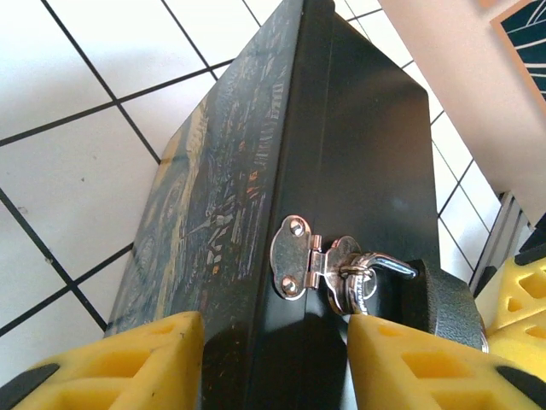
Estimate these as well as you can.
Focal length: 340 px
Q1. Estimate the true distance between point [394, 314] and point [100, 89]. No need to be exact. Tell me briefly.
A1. Roughly 26 centimeters.

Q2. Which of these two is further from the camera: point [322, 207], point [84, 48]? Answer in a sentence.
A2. Point [84, 48] is farther.

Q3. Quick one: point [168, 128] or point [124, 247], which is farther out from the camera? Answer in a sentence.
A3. Point [168, 128] is deeper.

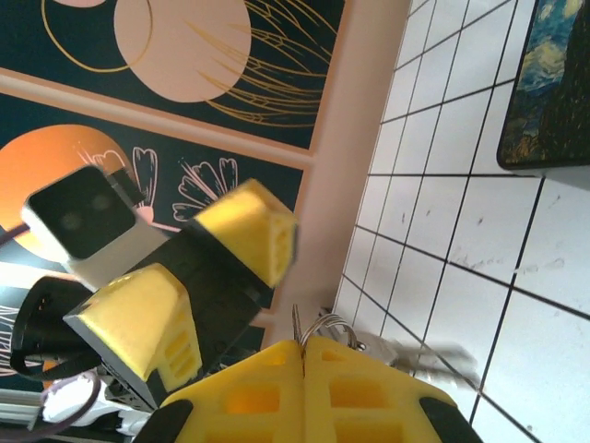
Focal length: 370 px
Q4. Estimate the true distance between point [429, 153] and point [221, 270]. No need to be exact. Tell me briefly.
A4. Roughly 39 centimeters.

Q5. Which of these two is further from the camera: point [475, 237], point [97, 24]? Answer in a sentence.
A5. Point [97, 24] is farther.

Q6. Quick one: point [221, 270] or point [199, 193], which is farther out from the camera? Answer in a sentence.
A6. Point [199, 193] is deeper.

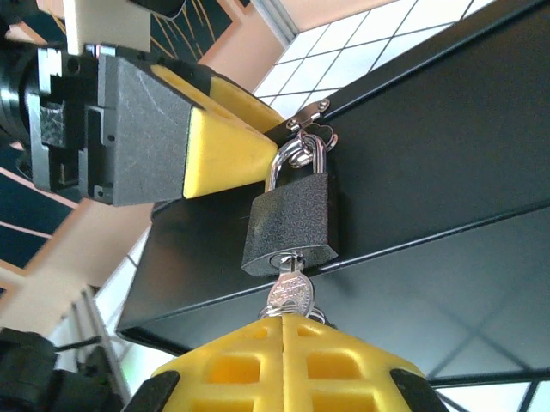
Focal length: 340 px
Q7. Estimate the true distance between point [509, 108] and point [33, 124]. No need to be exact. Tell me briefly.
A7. Roughly 17 centimeters.

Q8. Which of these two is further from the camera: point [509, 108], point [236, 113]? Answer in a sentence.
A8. Point [236, 113] is farther.

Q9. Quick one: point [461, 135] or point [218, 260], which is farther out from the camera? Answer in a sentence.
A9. Point [218, 260] is deeper.

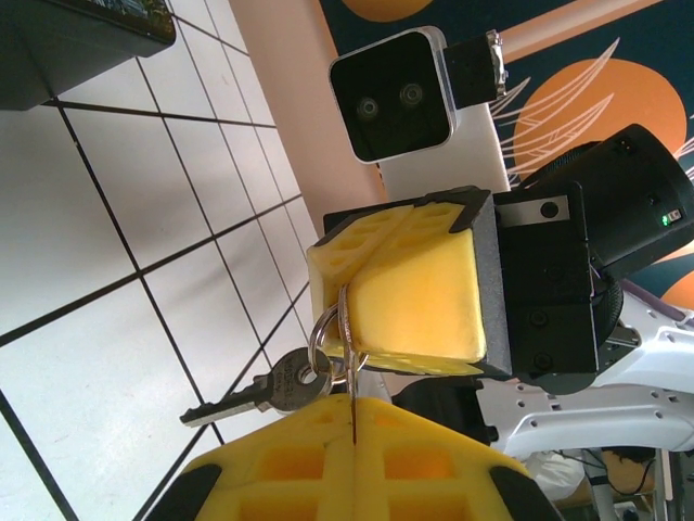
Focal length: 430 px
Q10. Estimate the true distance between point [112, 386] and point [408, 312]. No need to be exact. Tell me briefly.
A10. Roughly 17 centimeters.

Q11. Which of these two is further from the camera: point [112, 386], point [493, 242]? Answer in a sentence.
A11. Point [112, 386] is farther.

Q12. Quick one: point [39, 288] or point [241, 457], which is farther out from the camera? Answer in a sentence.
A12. Point [39, 288] is deeper.

